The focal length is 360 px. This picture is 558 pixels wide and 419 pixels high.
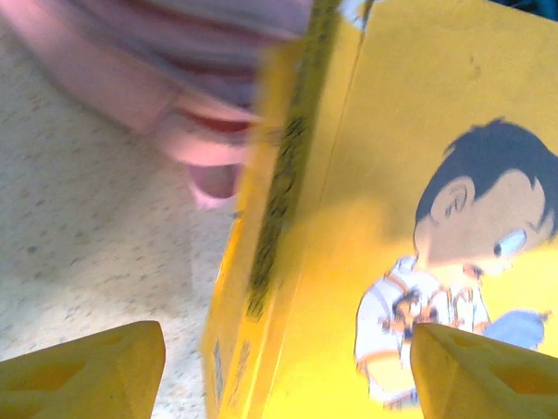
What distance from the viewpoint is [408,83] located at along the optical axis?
3.61 inches

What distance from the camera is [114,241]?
0.815 ft

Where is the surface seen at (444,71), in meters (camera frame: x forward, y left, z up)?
(0.092, -0.043, 0.036)

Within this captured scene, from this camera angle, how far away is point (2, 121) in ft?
0.673

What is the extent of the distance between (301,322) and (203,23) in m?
0.211

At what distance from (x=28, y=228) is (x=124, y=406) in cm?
18.6

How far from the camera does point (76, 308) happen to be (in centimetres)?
23.2

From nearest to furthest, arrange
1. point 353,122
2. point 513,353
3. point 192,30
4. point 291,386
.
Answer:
point 513,353 < point 353,122 < point 291,386 < point 192,30

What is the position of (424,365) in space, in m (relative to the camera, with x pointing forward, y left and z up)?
(0.085, -0.035, -0.037)

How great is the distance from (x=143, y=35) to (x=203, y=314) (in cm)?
20.9

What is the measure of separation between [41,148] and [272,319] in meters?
0.196

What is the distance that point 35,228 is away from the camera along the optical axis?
216mm

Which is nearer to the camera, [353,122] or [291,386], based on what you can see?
[353,122]

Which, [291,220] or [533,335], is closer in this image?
[291,220]

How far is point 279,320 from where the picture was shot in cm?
10.4

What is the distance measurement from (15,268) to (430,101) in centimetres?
23.5

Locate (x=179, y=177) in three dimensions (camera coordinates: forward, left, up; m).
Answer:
(0.284, 0.078, 0.026)

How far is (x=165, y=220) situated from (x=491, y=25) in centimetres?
23.9

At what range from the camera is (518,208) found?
11.0 centimetres

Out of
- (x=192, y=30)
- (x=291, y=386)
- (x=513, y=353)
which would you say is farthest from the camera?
(x=192, y=30)

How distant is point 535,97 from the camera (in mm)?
99

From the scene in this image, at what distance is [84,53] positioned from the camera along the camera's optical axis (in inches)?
7.79

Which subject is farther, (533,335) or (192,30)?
(192,30)
